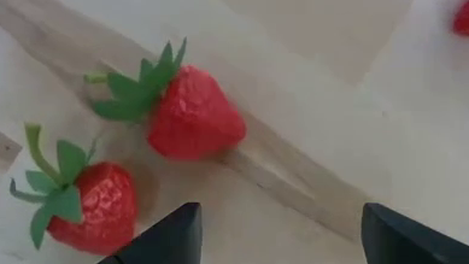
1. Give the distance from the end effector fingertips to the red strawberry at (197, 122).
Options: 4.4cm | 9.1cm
4.4cm
